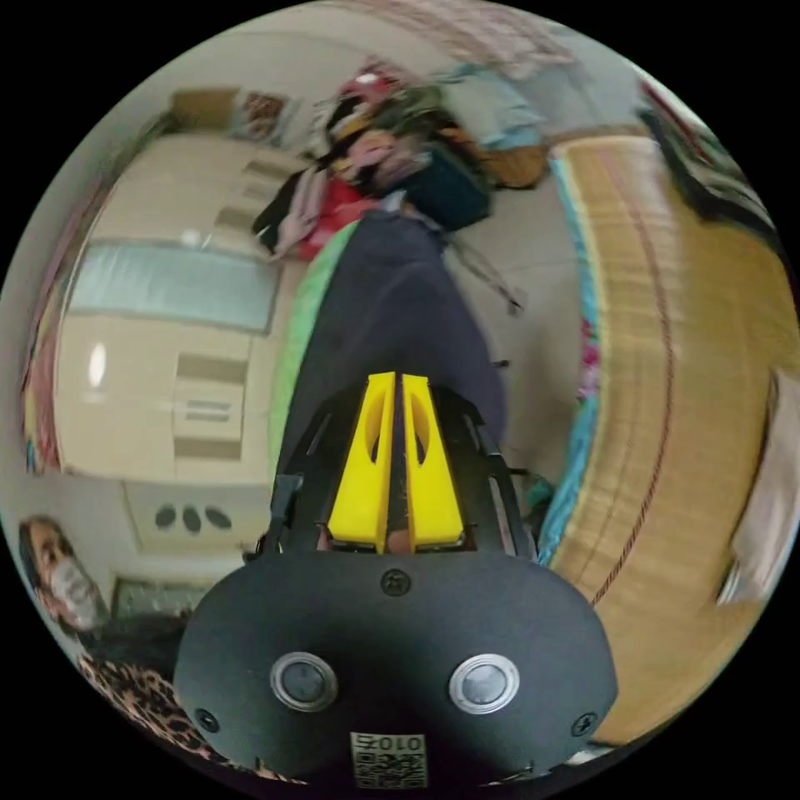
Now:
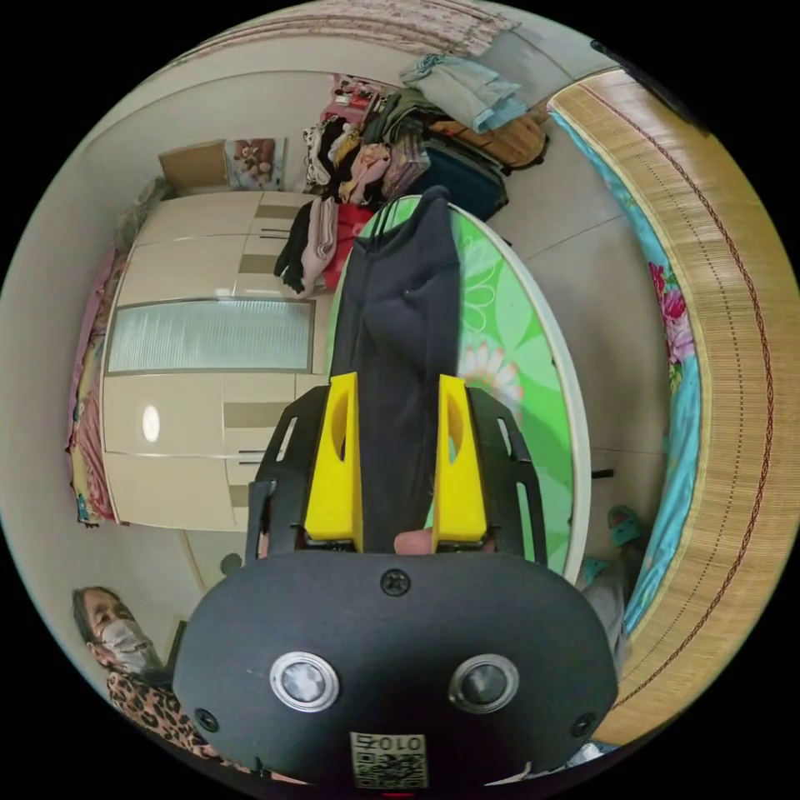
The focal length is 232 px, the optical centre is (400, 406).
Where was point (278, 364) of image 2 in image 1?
[237, 322]
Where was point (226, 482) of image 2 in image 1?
[171, 434]
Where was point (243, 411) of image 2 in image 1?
[197, 363]
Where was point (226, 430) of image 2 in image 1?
[177, 381]
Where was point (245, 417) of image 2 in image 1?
[197, 369]
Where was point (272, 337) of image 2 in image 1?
[235, 294]
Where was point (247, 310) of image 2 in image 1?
[216, 263]
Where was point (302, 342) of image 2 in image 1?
[264, 305]
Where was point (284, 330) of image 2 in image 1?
[248, 289]
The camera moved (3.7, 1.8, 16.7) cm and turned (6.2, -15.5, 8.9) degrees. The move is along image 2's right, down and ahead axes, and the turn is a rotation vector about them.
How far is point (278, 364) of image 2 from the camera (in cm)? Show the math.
Same point in image 1: (237, 322)
Lens distortion: too large to triangulate
Estimated depth ≈ 138.7 cm
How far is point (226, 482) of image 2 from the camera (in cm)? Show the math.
Same point in image 1: (171, 434)
Lens distortion: too large to triangulate
Estimated depth ≈ 120.9 cm
